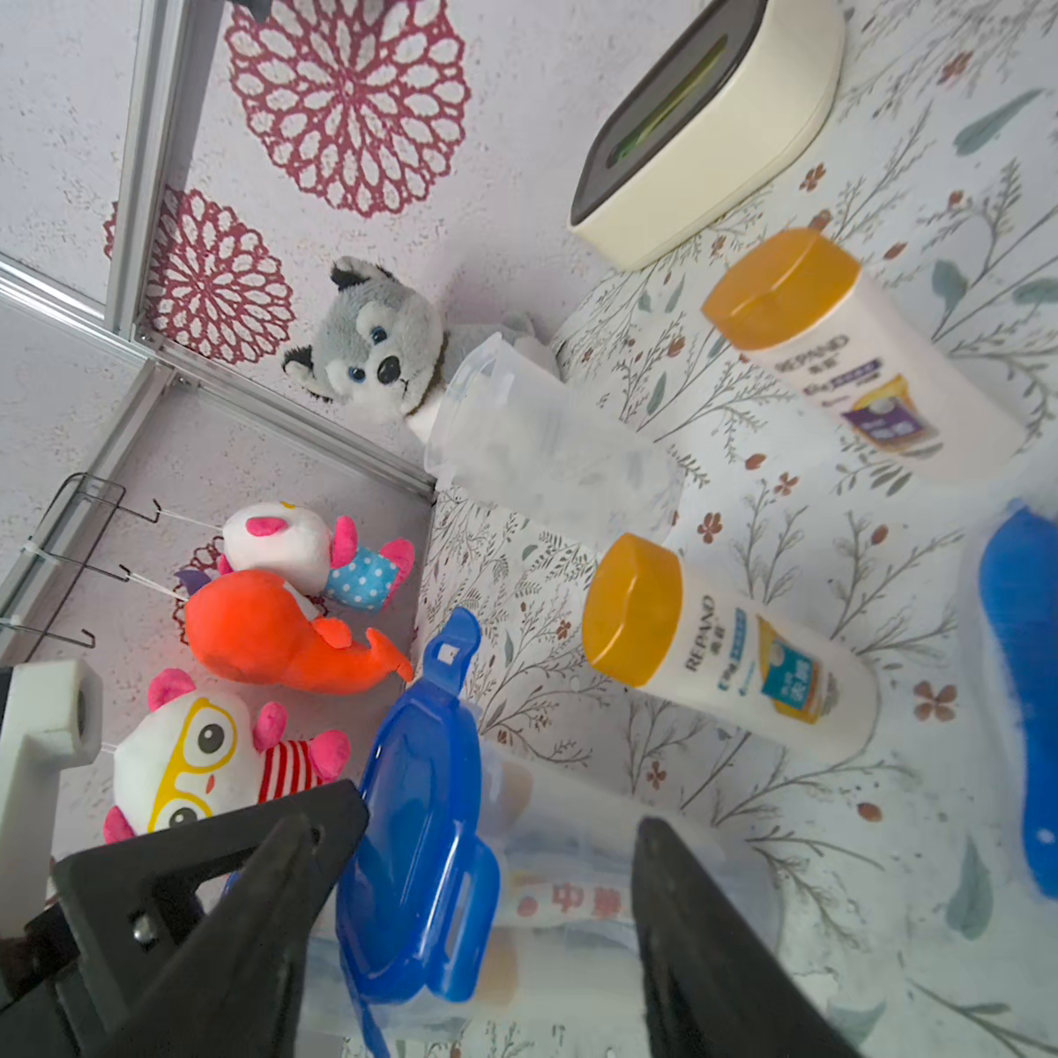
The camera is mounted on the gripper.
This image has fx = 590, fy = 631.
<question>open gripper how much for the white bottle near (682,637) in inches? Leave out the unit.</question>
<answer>1.5</answer>
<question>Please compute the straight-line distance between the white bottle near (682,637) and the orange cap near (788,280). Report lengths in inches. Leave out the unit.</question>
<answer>4.0</answer>
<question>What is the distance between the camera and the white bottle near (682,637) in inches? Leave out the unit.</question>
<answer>7.1</answer>
